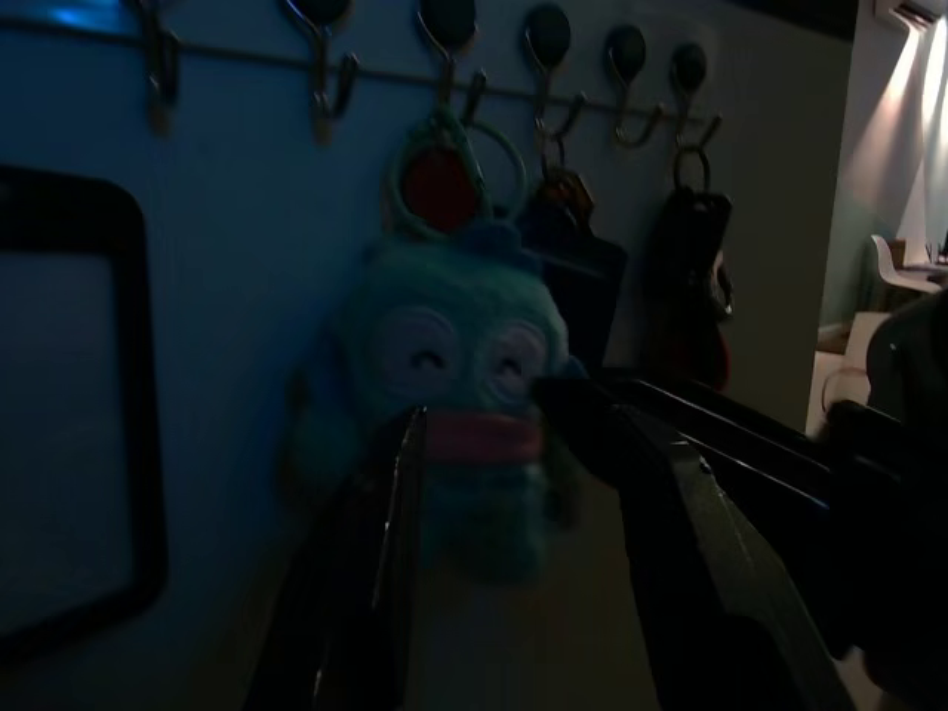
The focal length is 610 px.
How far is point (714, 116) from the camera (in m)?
0.278
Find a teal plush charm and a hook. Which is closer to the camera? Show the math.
Teal plush charm: pixel (449, 326), depth ≈ 16.6 cm
Hook: pixel (163, 48), depth ≈ 14.0 cm
Comparison: 14.0 < 16.6
Answer: hook
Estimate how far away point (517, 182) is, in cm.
21.1
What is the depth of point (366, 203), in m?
0.181
